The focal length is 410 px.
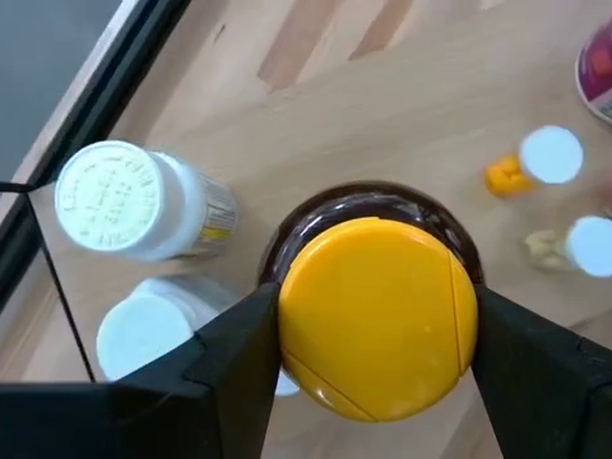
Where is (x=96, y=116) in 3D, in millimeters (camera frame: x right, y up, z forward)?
(-135, 73, 280)

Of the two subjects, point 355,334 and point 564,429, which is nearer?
point 564,429

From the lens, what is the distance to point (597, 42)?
0.203 m

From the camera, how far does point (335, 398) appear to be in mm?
88

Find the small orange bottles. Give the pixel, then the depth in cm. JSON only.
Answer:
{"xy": [509, 175], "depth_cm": 21.1}

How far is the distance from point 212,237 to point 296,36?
0.166 meters

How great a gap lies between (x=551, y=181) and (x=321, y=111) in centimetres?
13.1

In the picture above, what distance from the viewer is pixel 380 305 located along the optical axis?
85 millimetres

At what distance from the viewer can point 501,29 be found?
234 mm

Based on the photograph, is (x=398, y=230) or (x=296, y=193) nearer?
(x=398, y=230)

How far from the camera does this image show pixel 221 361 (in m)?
0.067

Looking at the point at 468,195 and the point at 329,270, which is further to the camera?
the point at 468,195

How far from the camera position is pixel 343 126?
0.242 m

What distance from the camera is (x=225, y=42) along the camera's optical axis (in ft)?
0.966

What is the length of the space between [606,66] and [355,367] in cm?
21.0

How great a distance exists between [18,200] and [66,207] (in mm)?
168

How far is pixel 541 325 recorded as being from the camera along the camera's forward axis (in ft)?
0.249

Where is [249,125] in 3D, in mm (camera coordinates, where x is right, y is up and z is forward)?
(-33, 61, 248)
